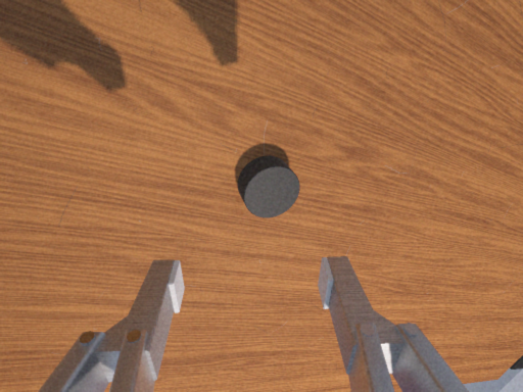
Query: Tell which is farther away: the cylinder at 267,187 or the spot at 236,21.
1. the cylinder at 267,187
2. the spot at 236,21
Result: 1
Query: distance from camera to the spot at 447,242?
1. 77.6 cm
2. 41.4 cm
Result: 2
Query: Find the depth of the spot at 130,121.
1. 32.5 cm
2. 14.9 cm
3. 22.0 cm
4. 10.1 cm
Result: 3
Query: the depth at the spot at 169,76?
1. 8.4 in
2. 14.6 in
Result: 1
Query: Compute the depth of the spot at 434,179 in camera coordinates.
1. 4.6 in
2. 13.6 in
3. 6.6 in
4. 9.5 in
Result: 2
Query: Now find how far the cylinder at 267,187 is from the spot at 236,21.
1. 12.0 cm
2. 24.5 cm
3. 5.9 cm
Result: 1
